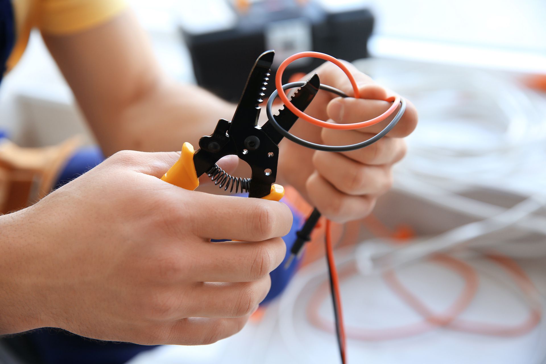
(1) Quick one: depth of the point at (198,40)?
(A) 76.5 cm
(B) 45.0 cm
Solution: (A) 76.5 cm
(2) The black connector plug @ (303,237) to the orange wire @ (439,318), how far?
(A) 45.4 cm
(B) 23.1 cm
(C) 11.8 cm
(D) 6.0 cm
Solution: (B) 23.1 cm
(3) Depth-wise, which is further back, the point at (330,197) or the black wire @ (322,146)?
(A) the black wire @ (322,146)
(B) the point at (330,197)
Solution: (B) the point at (330,197)
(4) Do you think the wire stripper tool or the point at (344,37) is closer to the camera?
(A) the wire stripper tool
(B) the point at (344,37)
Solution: (A) the wire stripper tool
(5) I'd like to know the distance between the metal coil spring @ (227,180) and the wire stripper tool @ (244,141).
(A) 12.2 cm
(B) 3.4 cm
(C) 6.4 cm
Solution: (B) 3.4 cm
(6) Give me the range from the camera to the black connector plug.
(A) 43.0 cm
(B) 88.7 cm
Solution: (A) 43.0 cm
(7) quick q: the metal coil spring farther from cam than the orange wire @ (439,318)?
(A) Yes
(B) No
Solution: (B) No
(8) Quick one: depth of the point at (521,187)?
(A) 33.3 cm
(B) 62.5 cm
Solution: (B) 62.5 cm
